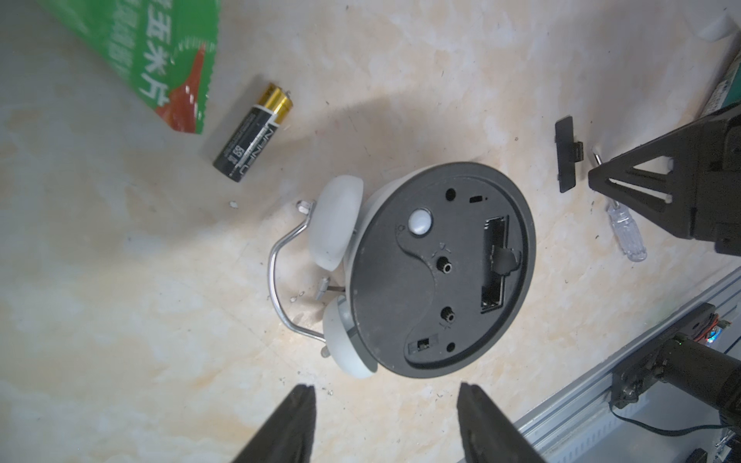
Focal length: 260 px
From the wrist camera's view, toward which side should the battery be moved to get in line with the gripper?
right
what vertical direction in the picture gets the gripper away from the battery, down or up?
down
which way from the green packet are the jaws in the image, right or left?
right
